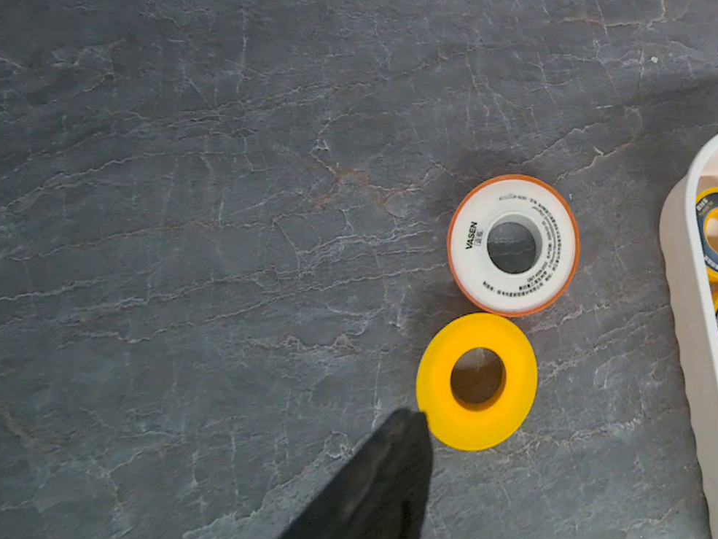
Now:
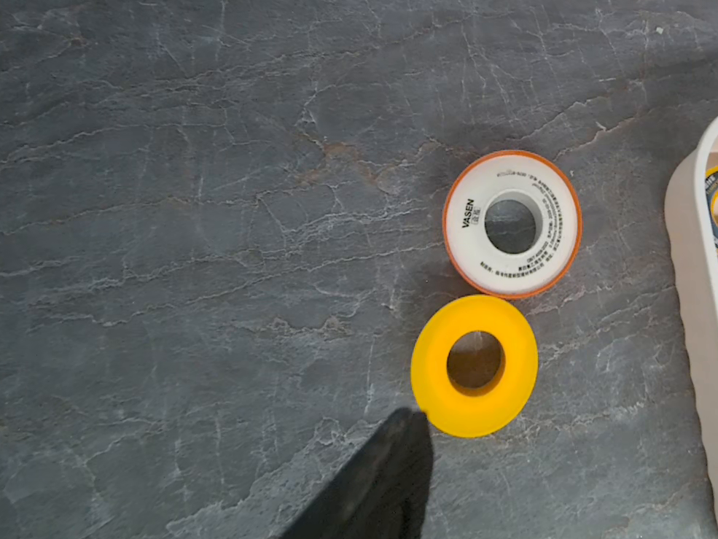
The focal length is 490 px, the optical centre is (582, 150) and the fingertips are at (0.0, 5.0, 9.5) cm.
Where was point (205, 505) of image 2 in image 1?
[220, 516]
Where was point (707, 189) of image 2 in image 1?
[699, 211]
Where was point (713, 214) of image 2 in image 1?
[705, 236]
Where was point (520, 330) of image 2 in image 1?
[520, 347]
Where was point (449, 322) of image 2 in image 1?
[452, 339]
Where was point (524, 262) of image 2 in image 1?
[524, 281]
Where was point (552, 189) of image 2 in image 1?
[552, 211]
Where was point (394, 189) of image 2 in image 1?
[402, 213]
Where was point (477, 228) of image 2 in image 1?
[480, 249]
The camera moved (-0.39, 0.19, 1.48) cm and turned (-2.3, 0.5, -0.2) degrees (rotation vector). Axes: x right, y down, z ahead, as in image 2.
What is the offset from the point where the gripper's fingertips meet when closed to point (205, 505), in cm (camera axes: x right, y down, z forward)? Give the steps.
Same point in image 1: (220, 516)
Lens distortion: small, but non-square pixels can throw off triangulation
Depth ≈ 20.8 cm
Right of the camera ≈ -16.1 cm
Down from the camera ≈ 14.2 cm
From the fingertips = (right, down, depth) − fingertips = (-16.1, 14.2, 20.8) − (0.0, 5.0, 9.5) = (-16.1, 9.2, 11.3) cm
Is that point where the fingertips would close? no
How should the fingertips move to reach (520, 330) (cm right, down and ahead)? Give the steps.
Same point in image 1: (520, 347)
Lens distortion: small
Without the rotation = (520, 347) rotated by (2.3, -0.5, 0.2) degrees = (516, 324)
Disparity in y = 324 − 330 = -6 px, too small to triangulate
Depth ≈ 23.6 cm
Right of the camera ≈ -3.0 cm
Down from the camera ≈ 8.1 cm
From the fingertips = (right, down, depth) − fingertips = (-3.0, 8.1, 23.6) − (0.0, 5.0, 9.5) = (-3.0, 3.1, 14.1) cm
Is that point where the fingertips would close? no
